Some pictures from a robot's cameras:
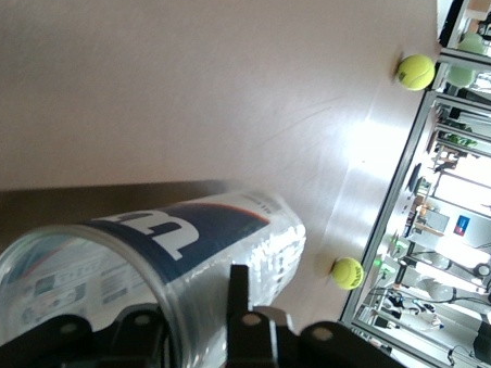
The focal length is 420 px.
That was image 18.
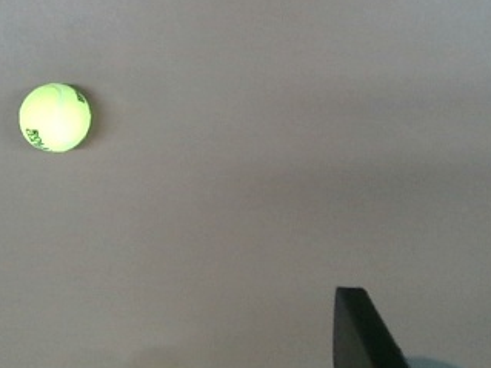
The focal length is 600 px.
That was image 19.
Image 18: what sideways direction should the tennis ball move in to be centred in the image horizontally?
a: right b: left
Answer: b
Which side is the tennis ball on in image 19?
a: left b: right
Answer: a
